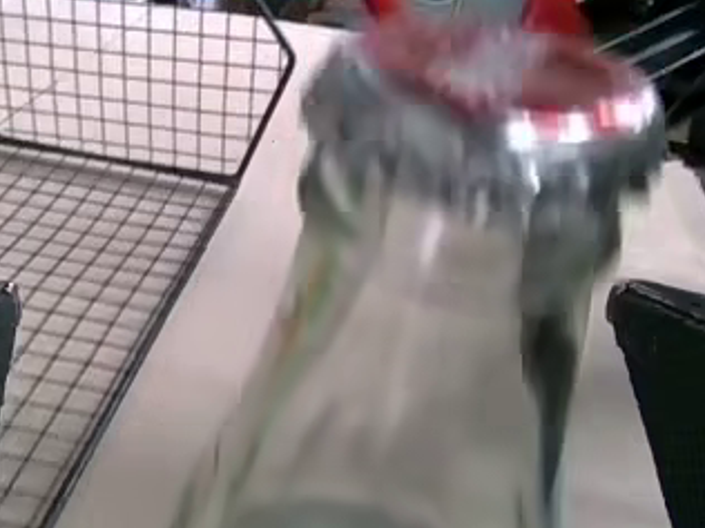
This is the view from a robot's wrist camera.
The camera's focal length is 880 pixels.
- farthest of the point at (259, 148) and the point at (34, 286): the point at (259, 148)
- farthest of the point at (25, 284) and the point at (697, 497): the point at (25, 284)
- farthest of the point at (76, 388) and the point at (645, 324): the point at (76, 388)
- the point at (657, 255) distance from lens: 44.2 cm
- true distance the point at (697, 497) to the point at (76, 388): 23.5 cm
